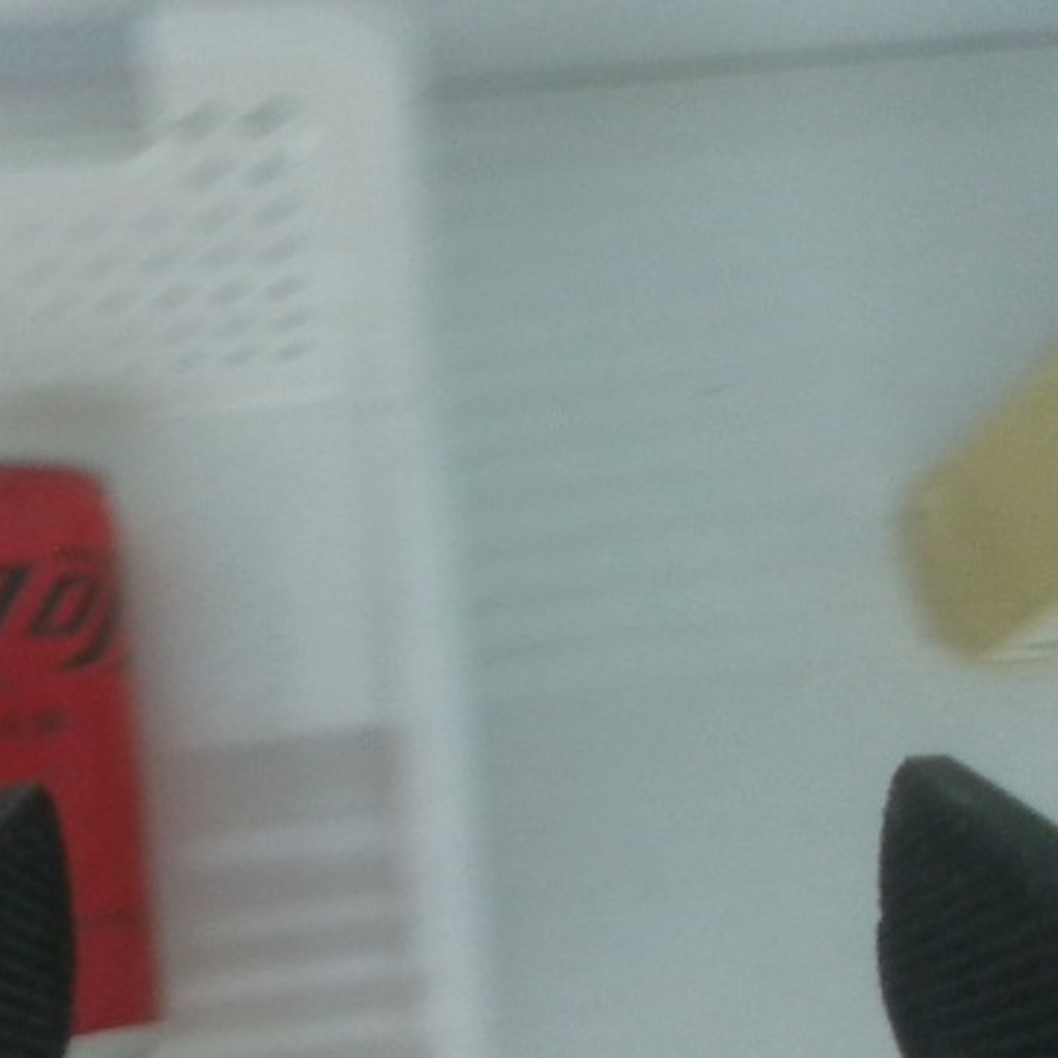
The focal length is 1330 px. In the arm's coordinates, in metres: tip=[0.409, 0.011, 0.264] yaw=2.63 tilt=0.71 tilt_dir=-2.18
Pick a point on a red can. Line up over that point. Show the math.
Red can: pixel (22, 724)
Going straight down, the gripper lands at: (410, 942)
Gap right in the picture ≈ -0.084 m
Gap up in the picture ≈ 0.052 m
Picture right, in the arm's axes = (cos(yaw), sin(yaw)) = (cos(2.63), sin(2.63)) = (-0.872, 0.490)
Picture up, in the arm's axes = (-sin(yaw), cos(yaw)) = (-0.490, -0.872)
Move = gap right × picture right + gap up × picture up = -0.084 × (-0.872, 0.490) + 0.052 × (-0.490, -0.872) = (0.048, -0.087) m
Goal = tip + move = (0.409, 0.011) + (0.048, -0.087) = (0.457, -0.076) m
Distance to move = √(0.048² + (-0.087)²) = 0.099 m
Lined up before moving (within 0.02 m)? 0.099 ≥ 0.02, so no
